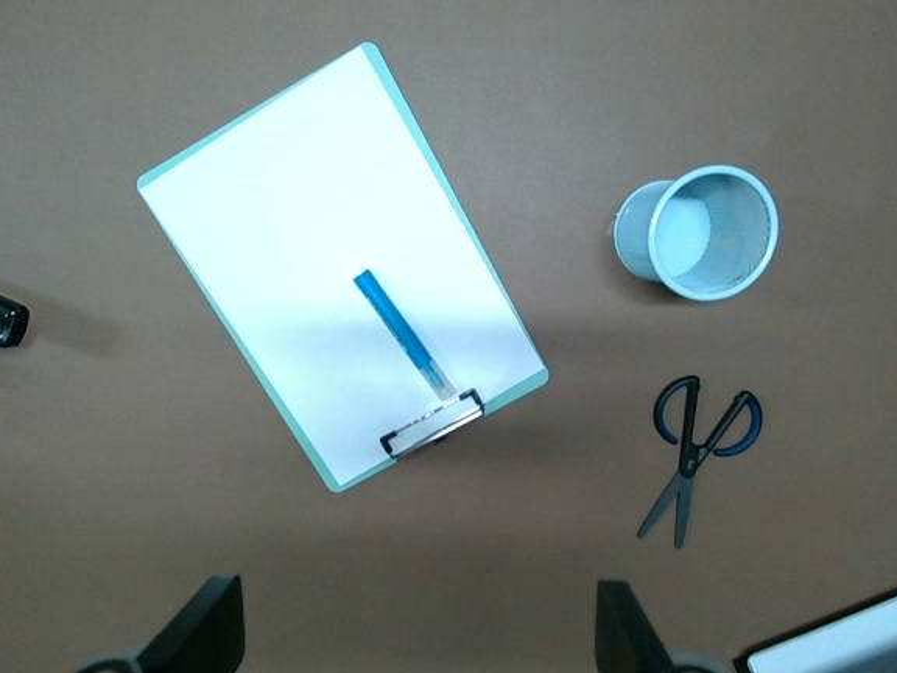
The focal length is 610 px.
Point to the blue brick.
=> I can't find the blue brick in this picture.
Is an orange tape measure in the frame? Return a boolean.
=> false
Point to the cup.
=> (698, 234)
